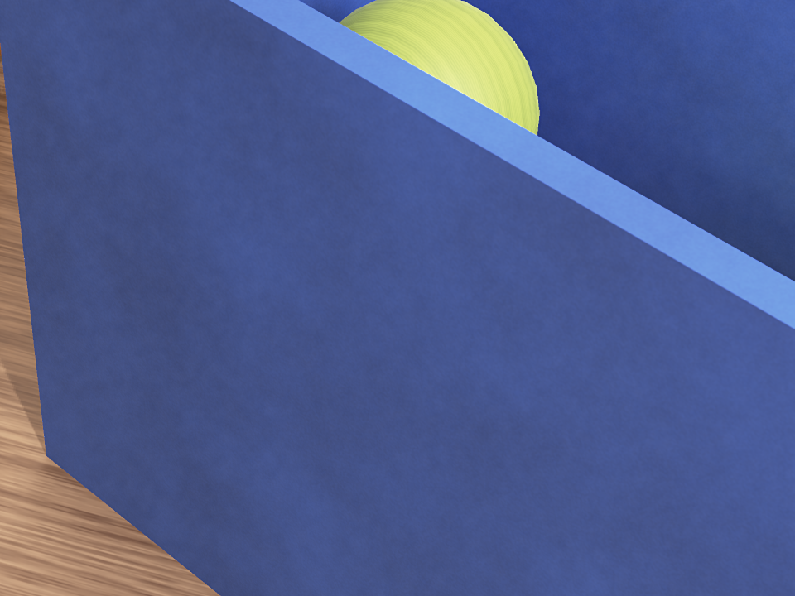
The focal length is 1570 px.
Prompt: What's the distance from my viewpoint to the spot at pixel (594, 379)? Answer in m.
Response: 0.319

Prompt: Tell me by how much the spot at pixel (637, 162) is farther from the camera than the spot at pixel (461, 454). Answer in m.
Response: 0.179

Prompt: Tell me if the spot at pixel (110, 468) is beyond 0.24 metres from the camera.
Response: yes

